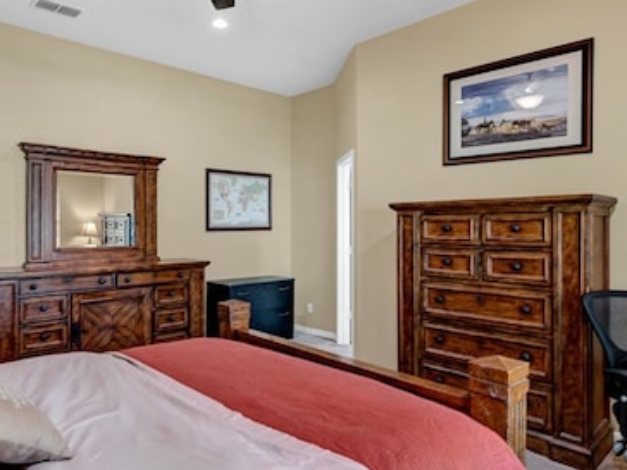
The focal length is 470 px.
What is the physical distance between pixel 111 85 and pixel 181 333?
2413 millimetres

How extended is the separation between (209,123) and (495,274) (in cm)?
346

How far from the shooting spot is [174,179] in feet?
15.9

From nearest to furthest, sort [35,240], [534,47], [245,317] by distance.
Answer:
[245,317], [534,47], [35,240]

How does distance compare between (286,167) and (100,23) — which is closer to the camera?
(100,23)

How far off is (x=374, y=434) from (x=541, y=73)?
2.85m

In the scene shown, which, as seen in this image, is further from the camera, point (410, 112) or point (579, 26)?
point (410, 112)

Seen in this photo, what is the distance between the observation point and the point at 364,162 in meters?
4.27

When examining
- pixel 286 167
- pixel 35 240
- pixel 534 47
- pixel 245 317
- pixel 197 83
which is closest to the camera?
pixel 245 317

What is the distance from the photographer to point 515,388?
160 cm

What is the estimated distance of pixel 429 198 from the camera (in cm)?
384

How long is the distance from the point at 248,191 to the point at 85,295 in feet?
7.48

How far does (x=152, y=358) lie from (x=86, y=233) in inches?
95.5

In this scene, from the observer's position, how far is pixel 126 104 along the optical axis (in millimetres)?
4472

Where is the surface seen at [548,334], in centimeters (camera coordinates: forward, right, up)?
(277, 134, -57)

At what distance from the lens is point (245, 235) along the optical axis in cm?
550

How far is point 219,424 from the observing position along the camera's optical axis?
146cm

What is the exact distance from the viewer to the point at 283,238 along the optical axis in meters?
5.89

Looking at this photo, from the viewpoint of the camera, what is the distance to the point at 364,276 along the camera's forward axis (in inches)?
169

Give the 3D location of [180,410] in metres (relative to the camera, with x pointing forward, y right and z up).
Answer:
(1.56, -0.44, -0.58)

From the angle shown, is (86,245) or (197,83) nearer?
(86,245)

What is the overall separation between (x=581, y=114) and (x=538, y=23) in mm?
704

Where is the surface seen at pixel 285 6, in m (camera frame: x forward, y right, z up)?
(3.50, -0.22, 1.72)
